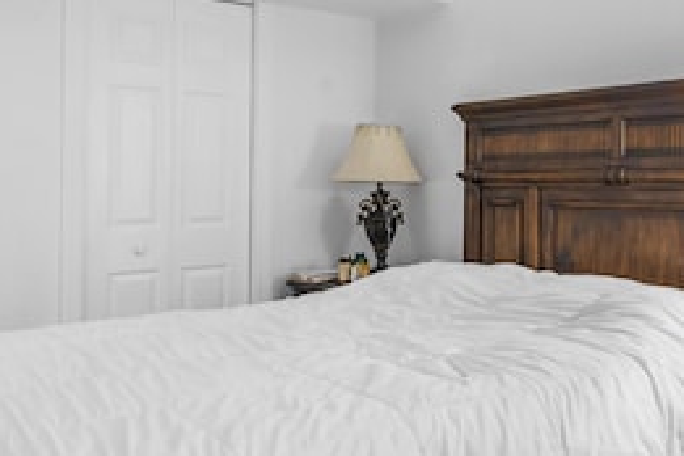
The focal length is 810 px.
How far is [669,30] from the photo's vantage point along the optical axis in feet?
9.46

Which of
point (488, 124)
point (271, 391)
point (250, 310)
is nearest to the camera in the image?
point (271, 391)

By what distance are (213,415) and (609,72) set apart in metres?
2.23

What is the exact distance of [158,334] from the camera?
233 centimetres

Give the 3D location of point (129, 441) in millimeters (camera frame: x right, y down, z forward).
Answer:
(-348, 353, 1482)

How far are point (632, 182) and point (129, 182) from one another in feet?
7.26

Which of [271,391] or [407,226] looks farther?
[407,226]

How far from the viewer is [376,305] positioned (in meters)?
2.78

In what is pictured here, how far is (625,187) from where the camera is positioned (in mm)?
2941

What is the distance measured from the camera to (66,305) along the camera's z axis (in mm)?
3692

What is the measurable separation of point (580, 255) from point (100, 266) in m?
2.08

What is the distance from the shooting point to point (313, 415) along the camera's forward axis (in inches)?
64.0

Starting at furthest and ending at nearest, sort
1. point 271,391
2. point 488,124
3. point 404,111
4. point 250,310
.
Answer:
point 404,111 > point 488,124 > point 250,310 > point 271,391

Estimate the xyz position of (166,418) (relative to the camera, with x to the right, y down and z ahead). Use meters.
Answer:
(-0.31, 0.34, 1.58)

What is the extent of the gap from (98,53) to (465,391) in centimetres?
258

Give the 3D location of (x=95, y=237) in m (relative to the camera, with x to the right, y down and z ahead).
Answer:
(-1.05, 0.02, 3.74)

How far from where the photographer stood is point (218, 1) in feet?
13.0

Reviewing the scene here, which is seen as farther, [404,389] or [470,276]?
[470,276]

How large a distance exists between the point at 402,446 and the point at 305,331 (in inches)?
35.0

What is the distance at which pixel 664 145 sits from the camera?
9.16 ft

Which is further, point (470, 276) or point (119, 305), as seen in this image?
point (119, 305)

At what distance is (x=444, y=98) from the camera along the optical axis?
4000 mm

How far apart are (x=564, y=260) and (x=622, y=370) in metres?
1.33
